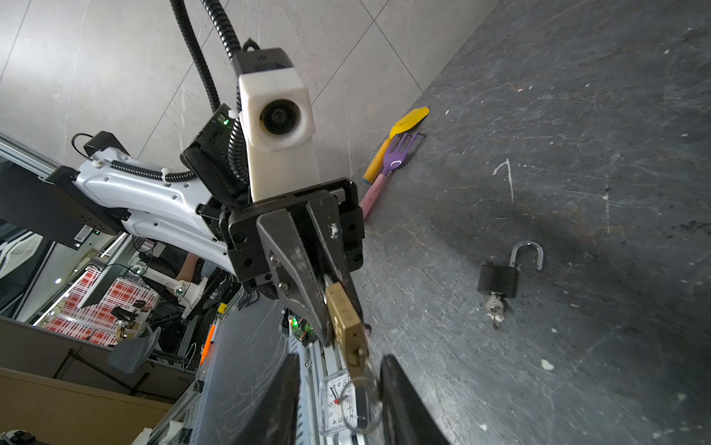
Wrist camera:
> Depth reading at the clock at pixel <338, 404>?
30.6 cm
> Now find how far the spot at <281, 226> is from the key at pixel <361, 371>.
8.6 cm
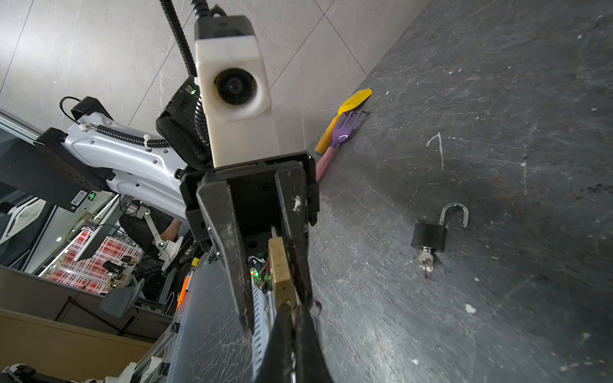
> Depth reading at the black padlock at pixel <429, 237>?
24.9 cm
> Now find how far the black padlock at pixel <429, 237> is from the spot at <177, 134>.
28.8 cm
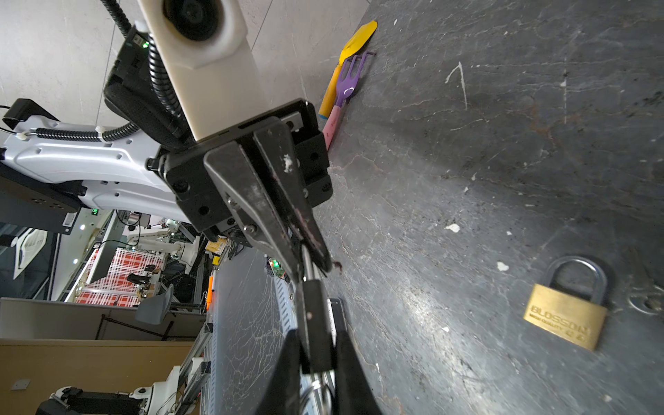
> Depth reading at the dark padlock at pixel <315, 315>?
8.1 cm
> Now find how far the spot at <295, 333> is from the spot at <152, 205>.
37.4 cm
